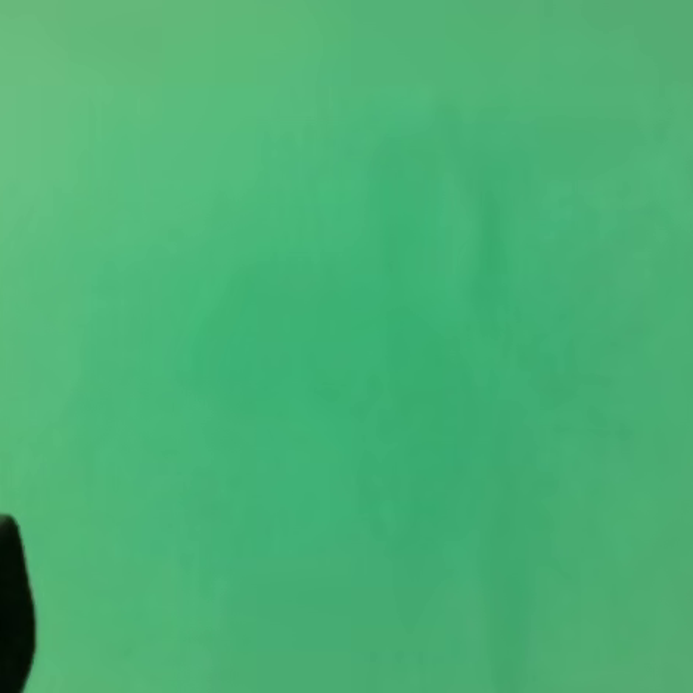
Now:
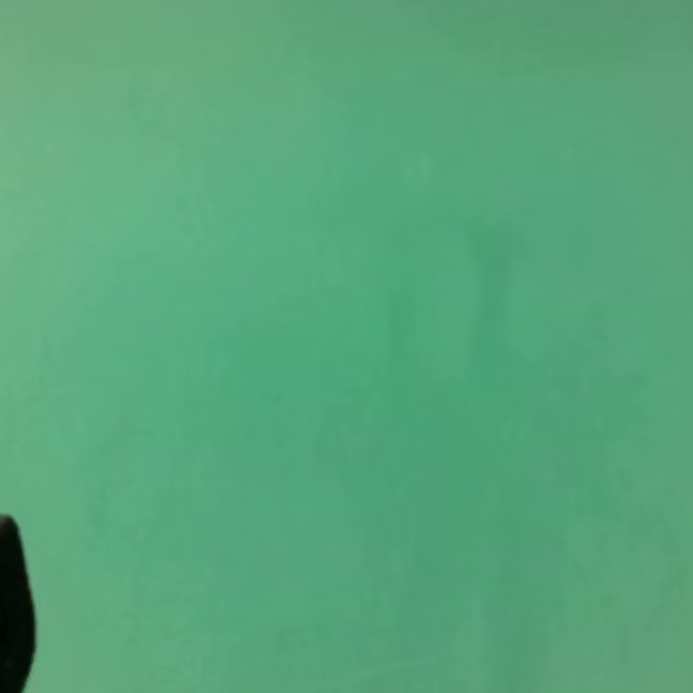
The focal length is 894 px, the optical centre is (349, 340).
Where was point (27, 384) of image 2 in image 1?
[9, 336]
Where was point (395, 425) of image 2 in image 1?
[389, 379]
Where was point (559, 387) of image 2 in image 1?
[557, 339]
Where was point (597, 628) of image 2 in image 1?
[591, 585]
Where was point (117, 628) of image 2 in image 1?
[106, 587]
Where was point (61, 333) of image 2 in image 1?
[43, 283]
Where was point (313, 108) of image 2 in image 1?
[304, 42]
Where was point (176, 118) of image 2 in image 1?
[159, 53]
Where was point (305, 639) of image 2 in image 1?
[298, 597]
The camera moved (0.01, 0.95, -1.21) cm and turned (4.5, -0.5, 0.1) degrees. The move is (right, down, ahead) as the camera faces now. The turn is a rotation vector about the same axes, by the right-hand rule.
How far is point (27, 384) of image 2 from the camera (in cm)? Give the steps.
Same point in image 1: (9, 336)
Lens distortion: small
Without the rotation = (9, 336) rotated by (-4.5, 0.5, -0.1) degrees = (17, 407)
Shift in y = 407 - 384 = 23 px
Pixels from centre = 407 - 340 = 67 px
Depth = (focal length * move down - pixels from centre * move ahead) / shift = (894 * 0.95 - 67 * (-1.21)) / 23 = (849.3 - (-81.07)) / 23 = 930.37 / 23 = 40.5 cm
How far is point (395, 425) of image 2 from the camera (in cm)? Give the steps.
Same point in image 1: (389, 379)
Lens distortion: small
Without the rotation = (389, 379) rotated by (-4.5, 0.5, -0.1) degrees = (397, 450)
Shift in y = 450 - 425 = 25 px
Pixels from centre = 450 - 340 = 110 px
Depth = (focal length * move down - pixels from centre * move ahead) / shift = (894 * 0.95 - 110 * (-1.21)) / 25 = (849.3 - (-133.1)) / 25 = 982.4 / 25 = 39.3 cm
